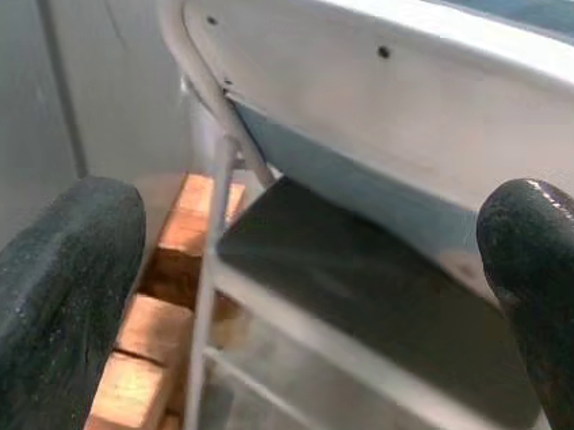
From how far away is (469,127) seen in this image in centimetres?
33.5

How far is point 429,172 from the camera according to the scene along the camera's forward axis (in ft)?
1.342

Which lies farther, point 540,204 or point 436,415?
point 436,415

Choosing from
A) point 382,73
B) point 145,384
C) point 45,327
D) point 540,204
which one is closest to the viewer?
point 45,327

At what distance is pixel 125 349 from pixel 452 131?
2.067ft

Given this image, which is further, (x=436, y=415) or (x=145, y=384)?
(x=145, y=384)

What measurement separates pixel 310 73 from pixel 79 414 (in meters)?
0.331

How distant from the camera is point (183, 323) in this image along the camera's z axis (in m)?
0.852

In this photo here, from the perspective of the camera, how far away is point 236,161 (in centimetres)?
62.5

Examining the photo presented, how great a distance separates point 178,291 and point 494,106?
28.38 inches

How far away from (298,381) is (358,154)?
0.587 meters

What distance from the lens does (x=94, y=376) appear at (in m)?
0.081

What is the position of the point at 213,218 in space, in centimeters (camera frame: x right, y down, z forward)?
(-9.0, 0.4, 66.1)

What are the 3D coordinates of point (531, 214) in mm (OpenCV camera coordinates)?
(40, 0, 90)

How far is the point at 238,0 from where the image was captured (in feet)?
1.127

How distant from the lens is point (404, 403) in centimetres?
54.8

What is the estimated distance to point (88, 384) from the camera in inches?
3.10

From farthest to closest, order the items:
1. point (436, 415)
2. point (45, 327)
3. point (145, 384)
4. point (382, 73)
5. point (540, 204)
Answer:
1. point (145, 384)
2. point (436, 415)
3. point (382, 73)
4. point (540, 204)
5. point (45, 327)

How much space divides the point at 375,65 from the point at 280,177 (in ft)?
1.305

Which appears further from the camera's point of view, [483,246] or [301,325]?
[301,325]

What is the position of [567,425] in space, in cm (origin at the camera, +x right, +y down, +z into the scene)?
(4.0, 3.0, 8.0)

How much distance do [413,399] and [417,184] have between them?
227 millimetres

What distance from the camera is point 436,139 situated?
0.366 metres
